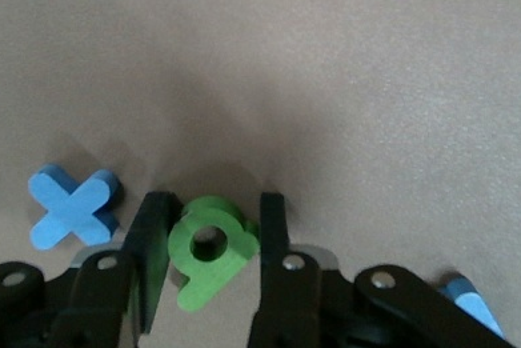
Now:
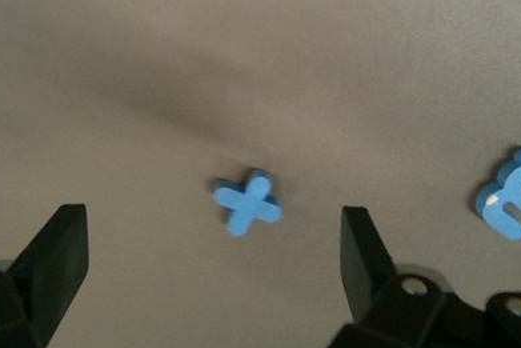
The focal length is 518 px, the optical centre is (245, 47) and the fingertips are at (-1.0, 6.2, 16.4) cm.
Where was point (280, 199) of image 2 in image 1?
[116, 221]
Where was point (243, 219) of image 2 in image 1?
[55, 228]
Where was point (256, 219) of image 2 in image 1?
[73, 236]
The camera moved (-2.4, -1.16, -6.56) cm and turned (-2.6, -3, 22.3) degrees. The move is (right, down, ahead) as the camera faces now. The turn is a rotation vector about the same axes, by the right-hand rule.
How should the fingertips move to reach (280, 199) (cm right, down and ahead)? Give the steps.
Same point in image 1: (116, 221)
Lens distortion: small
Corrected for the turn = (116, 221) rotated by (2.6, 3, -22.3) degrees = (215, 224)
Disparity in x = 215 - 280 = -65 px
Pixels from centre = 215 - 245 = -30 px
Depth = (focal length × move right - pixels from centre × move ahead) / disparity = (518 × (-2.4) - (-30) × (-6.56)) / (-65) = (-1243.2 - 196.8) / (-65) = -1440 / (-65) = 22.2 cm
Right of the camera = (x - centre x) × depth / focal length = (280 - 245) × 22.2 / 518 = 1.5 cm
Down from the camera = (y - centre y) × depth / focal length = (199 - 47) × 22.2 / 518 = 6.5 cm
From the fingertips = (right, down, depth) - fingertips = (1.5, 6.5, 22.2) - (-1.0, 6.2, 16.4) = (2.5, 0.3, 5.8) cm
If I closed now, would that point be between the fingertips? no
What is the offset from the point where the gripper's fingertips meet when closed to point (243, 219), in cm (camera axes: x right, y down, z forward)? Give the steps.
Same point in image 1: (55, 228)
Lens distortion: small
Corrected for the turn = (55, 228) rotated by (2.6, 3, -22.3) degrees = (163, 252)
Disparity in x = 163 - 243 = -80 px
Pixels from centre = 163 - 245 = -82 px
Depth = (focal length × move right - pixels from centre × move ahead) / disparity = (518 × (-2.4) - (-82) × (-6.56)) / (-80) = (-1243.2 - 537.92) / (-80) = -1781.12 / (-80) = 22.3 cm
Right of the camera = (x - centre x) × depth / focal length = (243 - 245) × 22.3 / 518 = -0.1 cm
Down from the camera = (y - centre y) × depth / focal length = (219 - 47) × 22.3 / 518 = 7.4 cm
From the fingertips = (right, down, depth) - fingertips = (-0.1, 7.4, 22.3) - (-1.0, 6.2, 16.4) = (0.9, 1.2, 5.9) cm
If I closed now, would that point be between the fingertips? no
